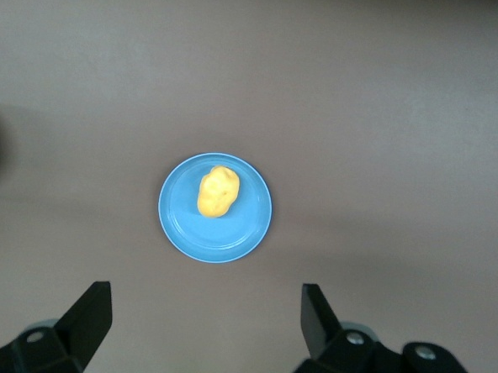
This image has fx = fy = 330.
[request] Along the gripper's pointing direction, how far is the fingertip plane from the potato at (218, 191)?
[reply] approx. 375 mm
